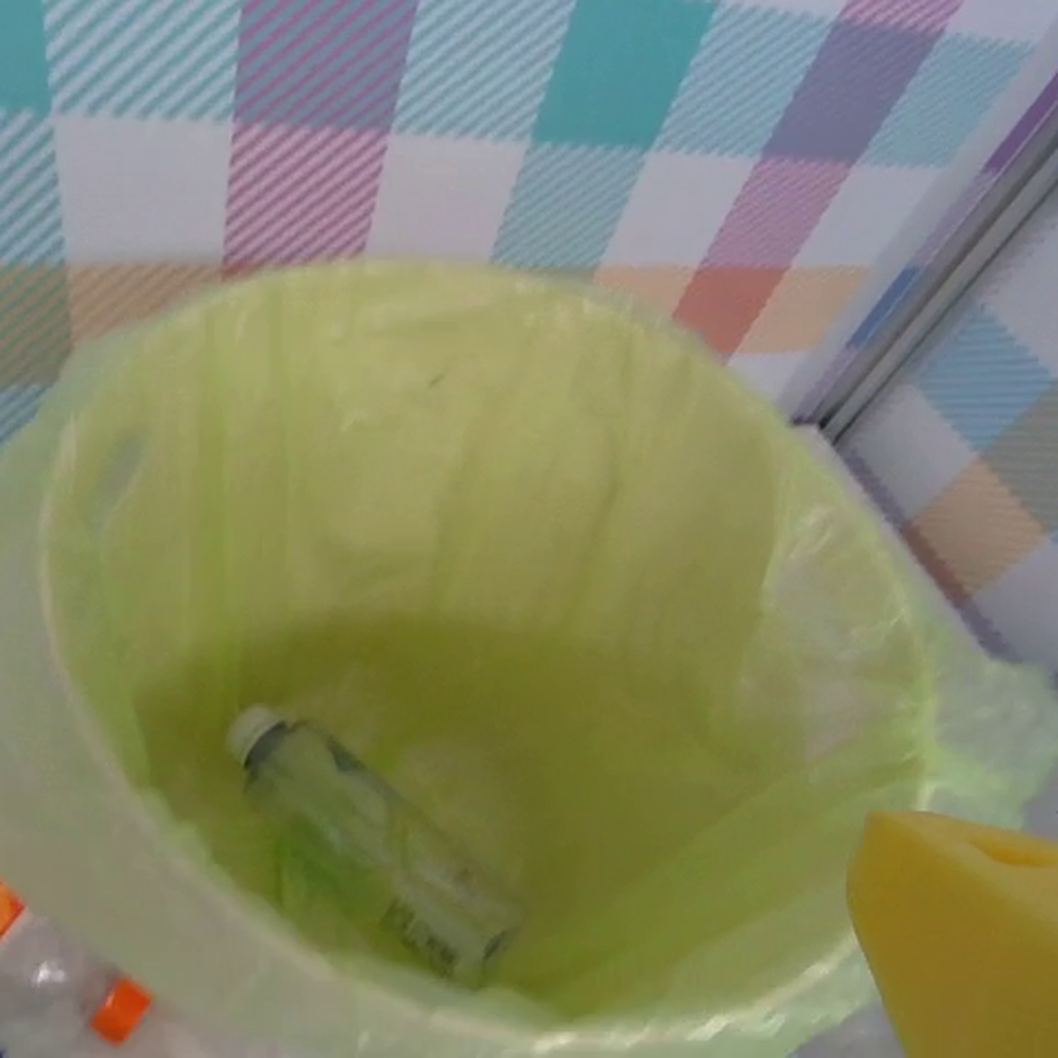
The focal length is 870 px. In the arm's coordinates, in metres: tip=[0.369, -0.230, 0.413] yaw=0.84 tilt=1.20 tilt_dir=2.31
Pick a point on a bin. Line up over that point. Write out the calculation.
Bin: at (446, 441)
Spot straight below the gripper: (291, 1047)
Gap right in the picture ≈ 0.058 m
Gap up in the picture ≈ 0.255 m
Picture right, in the arm's axes = (cos(yaw), sin(yaw)) = (cos(0.84), sin(0.84)) = (0.667, 0.745)
Picture up, in the arm's axes = (-sin(yaw), cos(yaw)) = (-0.745, 0.667)
Move = gap right · picture right + gap up · picture up = 0.058 · (0.667, 0.745) + 0.255 · (-0.745, 0.667) = (-0.151, 0.213) m
Target = tip + move = (0.369, -0.230) + (-0.151, 0.213) = (0.218, -0.017) m
Length of the move = √((-0.151)² + 0.213²) = 0.261 m
Already lined up (within 0.02 m)? 0.261 ≥ 0.02, so no
